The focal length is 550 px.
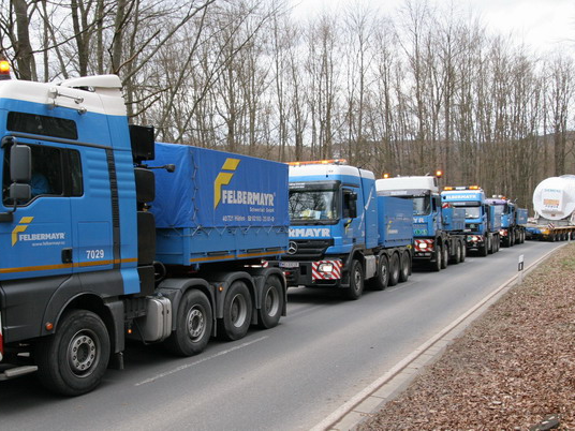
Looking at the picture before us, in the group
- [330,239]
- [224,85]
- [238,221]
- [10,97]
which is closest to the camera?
[10,97]

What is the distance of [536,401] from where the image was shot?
5.02 m

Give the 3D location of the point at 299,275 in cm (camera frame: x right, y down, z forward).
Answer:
(29, 142, 1319)

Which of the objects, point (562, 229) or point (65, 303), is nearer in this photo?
point (65, 303)

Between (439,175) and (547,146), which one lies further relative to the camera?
(547,146)

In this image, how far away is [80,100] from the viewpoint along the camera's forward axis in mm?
6207

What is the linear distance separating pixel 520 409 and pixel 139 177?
505cm

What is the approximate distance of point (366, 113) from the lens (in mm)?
40248

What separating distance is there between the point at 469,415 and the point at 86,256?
4227 mm

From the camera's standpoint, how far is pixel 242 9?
12070 millimetres

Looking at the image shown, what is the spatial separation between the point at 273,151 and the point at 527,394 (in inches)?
1248

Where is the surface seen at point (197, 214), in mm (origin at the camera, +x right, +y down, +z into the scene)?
(-1322, -8, 8052)

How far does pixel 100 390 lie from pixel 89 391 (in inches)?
6.1

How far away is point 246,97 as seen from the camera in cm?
3174

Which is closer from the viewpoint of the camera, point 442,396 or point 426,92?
point 442,396

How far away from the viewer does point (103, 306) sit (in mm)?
6317

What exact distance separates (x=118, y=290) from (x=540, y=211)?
41.8 meters

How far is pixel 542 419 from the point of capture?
178 inches

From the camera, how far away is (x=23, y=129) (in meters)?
5.49

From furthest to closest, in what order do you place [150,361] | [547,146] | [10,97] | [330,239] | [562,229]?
[547,146] → [562,229] → [330,239] → [150,361] → [10,97]

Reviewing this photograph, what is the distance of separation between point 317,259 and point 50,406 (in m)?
8.34

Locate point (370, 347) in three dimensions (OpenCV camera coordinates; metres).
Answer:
(1.29, 2.06, 8.69)

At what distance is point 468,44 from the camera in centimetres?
4506
